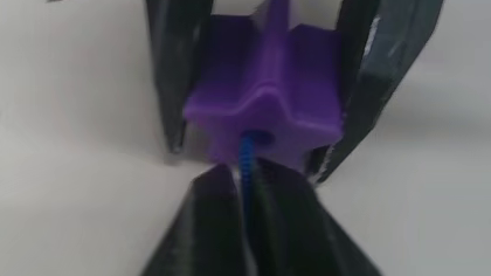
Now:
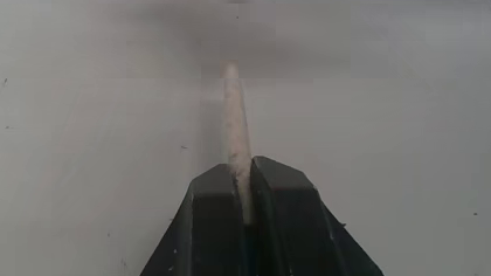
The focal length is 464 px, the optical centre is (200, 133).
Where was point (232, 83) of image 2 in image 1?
hidden
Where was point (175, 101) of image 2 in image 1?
hidden
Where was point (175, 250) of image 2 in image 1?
on the gripper
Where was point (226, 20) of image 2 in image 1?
hidden
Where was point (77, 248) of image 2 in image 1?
out of view
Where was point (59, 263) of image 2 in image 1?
out of view
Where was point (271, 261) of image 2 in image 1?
on the gripper
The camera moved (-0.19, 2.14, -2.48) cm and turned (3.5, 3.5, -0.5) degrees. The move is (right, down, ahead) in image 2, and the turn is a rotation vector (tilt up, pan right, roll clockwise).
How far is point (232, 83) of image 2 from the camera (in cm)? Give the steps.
Same point in image 1: hidden, so can't triangulate
Depth ≈ 13.3 cm
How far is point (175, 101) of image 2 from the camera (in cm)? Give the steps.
Same point in image 1: hidden, so can't triangulate
Depth ≈ 13.3 cm
